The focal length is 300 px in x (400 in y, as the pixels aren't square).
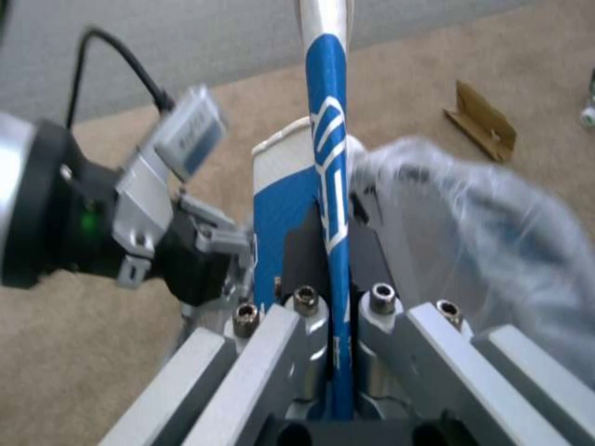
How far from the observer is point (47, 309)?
2.227 feet

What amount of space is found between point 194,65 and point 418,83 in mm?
955

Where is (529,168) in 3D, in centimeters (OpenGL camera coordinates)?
(57.2, 10.0, -72.5)

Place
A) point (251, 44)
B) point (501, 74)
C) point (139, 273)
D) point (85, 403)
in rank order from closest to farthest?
point (139, 273) → point (85, 403) → point (501, 74) → point (251, 44)

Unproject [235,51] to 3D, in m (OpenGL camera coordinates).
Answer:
(-0.275, 0.571, -1.327)

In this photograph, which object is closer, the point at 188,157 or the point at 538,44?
the point at 188,157

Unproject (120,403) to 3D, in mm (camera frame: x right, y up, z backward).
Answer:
(-330, -254, -552)

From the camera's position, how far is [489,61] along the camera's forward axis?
3.303 ft

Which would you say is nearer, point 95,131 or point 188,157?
point 188,157

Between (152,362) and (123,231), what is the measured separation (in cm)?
52.7

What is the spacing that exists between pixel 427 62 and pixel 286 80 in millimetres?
503

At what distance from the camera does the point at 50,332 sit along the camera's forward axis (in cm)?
64.8

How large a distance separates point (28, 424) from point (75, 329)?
14.4 cm

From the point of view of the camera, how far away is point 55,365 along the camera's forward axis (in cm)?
60.6

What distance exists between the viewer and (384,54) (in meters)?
1.119

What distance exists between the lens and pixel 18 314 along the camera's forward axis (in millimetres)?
680

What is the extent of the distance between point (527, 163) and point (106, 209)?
0.895 meters

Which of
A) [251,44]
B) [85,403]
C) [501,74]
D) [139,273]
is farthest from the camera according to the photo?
[251,44]

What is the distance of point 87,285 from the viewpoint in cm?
70.3

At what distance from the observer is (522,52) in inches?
39.74

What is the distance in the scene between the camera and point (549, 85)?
2.931 ft

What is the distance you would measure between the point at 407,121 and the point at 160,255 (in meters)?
0.866

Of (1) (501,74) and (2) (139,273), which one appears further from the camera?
(1) (501,74)
